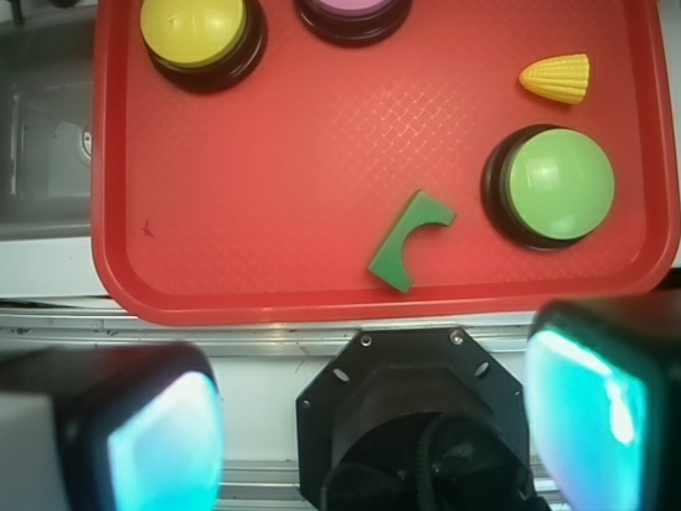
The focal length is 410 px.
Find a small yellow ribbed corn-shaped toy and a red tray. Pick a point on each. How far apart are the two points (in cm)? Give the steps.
Small yellow ribbed corn-shaped toy: at (557, 77), depth ≈ 28.7 cm
Red tray: at (287, 164), depth ≈ 30.0 cm
Offset across the image ≈ 20.4 cm
Depth offset = 30.0 − 28.7 = 1.3 cm
Total distance = √(offset across the image² + depth offset²) = √(20.4² + 1.3²) = 20.4 cm
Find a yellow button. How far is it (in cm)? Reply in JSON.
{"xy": [191, 16], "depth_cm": 26.7}
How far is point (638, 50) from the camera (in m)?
0.306
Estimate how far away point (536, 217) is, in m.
0.264
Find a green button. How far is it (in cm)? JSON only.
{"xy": [560, 182], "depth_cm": 26.4}
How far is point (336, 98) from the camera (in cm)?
30.4
